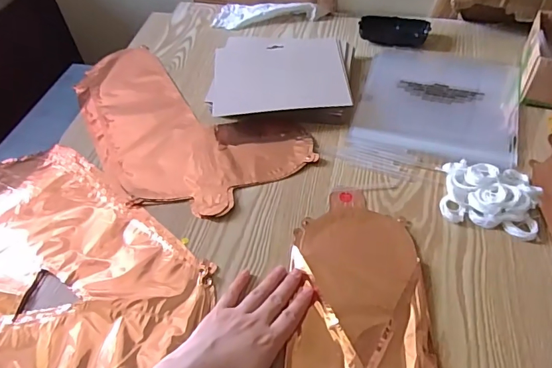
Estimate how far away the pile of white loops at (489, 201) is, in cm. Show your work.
Edge pixels: (439, 202), (539, 227)
Actual size ≈ 11.6 cm
Size in pixels = √((539 − 439)² + (227 − 202)²) = 103 px
Focal length ≈ 430 px
Distance from the camera = focal length × actual size ÷ size in pixels = 430 × 11.6 ÷ 103 = 48.4 cm
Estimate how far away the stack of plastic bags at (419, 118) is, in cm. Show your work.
Edge pixels: (354, 111), (519, 110)
Actual size ≈ 22.8 cm
Size in pixels = √((519 − 354)² + (111 − 110)²) = 165 px
Distance from the camera = focal length × actual size ÷ size in pixels = 430 × 22.8 ÷ 165 = 59.4 cm
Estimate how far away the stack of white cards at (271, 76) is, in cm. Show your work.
Edge pixels: (209, 90), (348, 79)
Actual size ≈ 21.5 cm
Size in pixels = √((348 − 209)² + (90 − 79)²) = 139 px
Distance from the camera = focal length × actual size ÷ size in pixels = 430 × 21.5 ÷ 139 = 66.5 cm
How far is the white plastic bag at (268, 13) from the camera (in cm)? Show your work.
Edge pixels: (212, 18), (316, 16)
Actual size ≈ 18.6 cm
Size in pixels = √((316 − 212)² + (18 − 16)²) = 104 px
Distance from the camera = focal length × actual size ÷ size in pixels = 430 × 18.6 ÷ 104 = 76.9 cm
